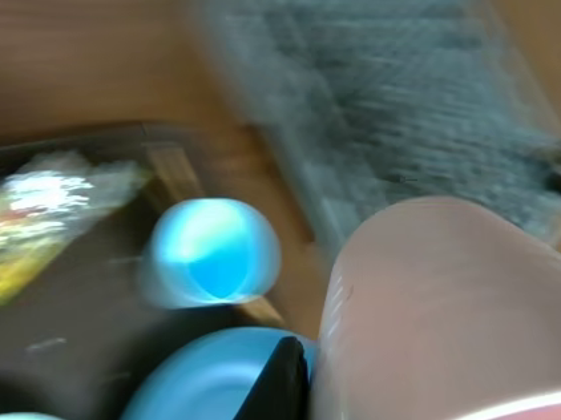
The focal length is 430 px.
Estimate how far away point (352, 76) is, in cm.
57.7
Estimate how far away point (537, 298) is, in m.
0.065
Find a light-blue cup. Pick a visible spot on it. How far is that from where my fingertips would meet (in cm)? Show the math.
Where the fingertips would meet: at (310, 357), depth ≈ 9.5 cm
Light-blue cup: at (212, 259), depth ≈ 33.5 cm
Ahead = object depth - fingertip depth = 33.5 - 9.5 = 24.0 cm
Right of the fingertips ≈ -7.8 cm
Down from the fingertips ≈ 0.9 cm
Distance = √(ahead² + right² + down²) = √(24.0² + (-7.8)² + 0.9²) = 25.3 cm
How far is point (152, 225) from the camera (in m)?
0.369
